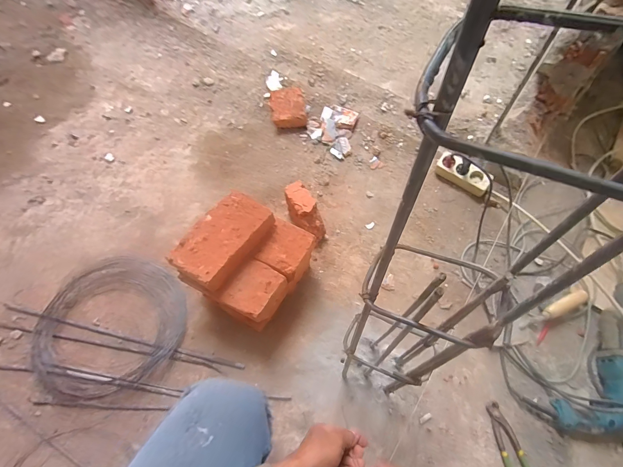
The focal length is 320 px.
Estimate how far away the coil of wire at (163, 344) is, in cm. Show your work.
Endpoints: (33, 330), (186, 329)
Real size ≈ 33.8 cm
Size in the image = √((186 − 33)² + (330 − 329)²) = 153 px
Distance from the camera = focal length × real size ÷ size in the image = 320 × 33.8 ÷ 153 = 70.7 cm
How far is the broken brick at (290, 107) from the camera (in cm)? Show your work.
Endpoints: (287, 87), (287, 129)
Real size ≈ 13.0 cm
Size in the image = 129 − 87 = 42 px
Distance from the camera = focal length × real size ÷ size in the image = 320 × 13.0 ÷ 42 = 99.0 cm
